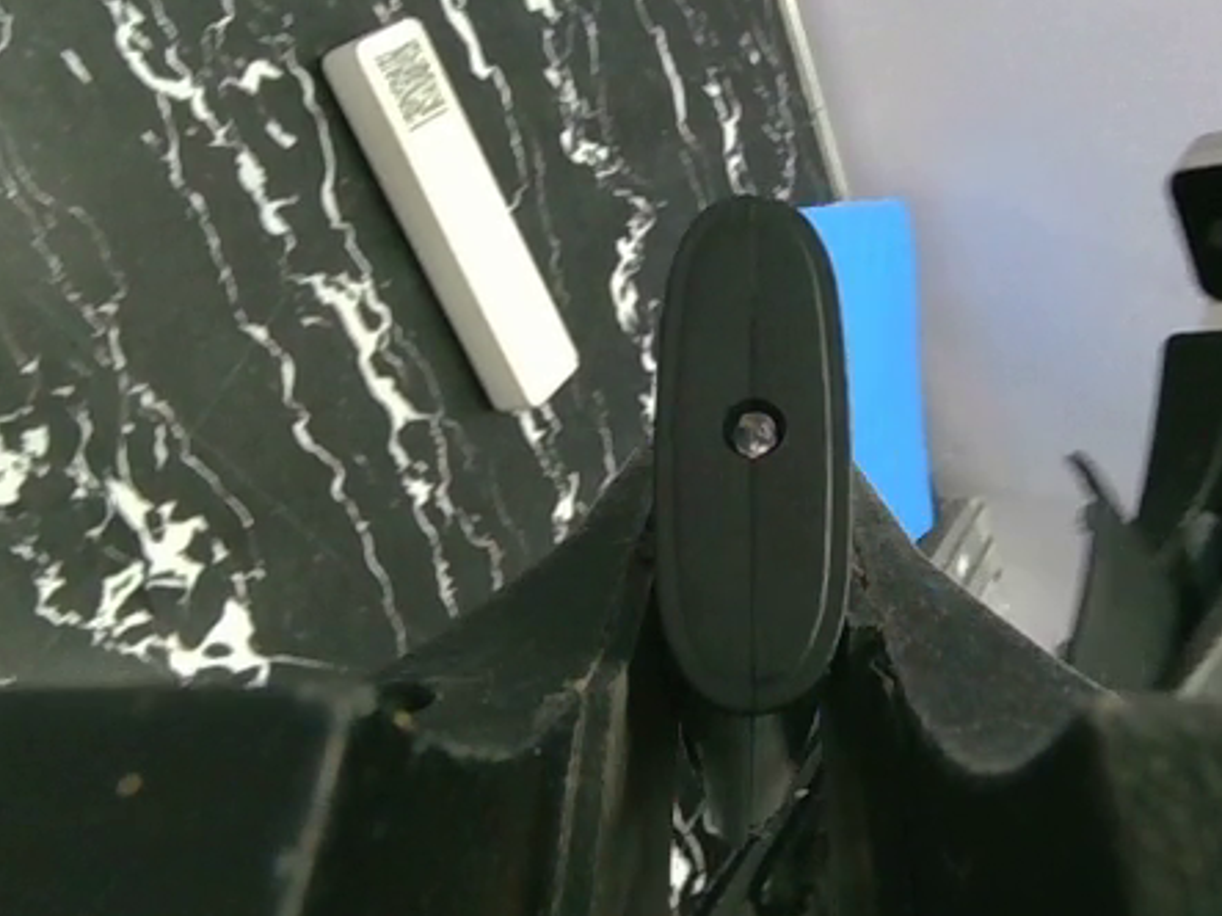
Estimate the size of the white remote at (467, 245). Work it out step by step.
True span ≈ 14.7 cm
Endpoints: (368, 36), (540, 400)
Span in the image = sqrt((540 - 368)^2 + (400 - 36)^2) = 403 px
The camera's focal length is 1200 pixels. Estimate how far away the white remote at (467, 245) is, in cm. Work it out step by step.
Depth = focal length * true span / span in the image = 1200 * 14.7 / 403 = 43.8 cm
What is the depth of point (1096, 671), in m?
0.22
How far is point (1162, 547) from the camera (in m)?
0.25
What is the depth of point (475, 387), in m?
0.46
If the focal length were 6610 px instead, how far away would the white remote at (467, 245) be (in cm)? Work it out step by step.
Depth = focal length * true span / span in the image = 6610 * 14.7 / 403 = 241.1 cm
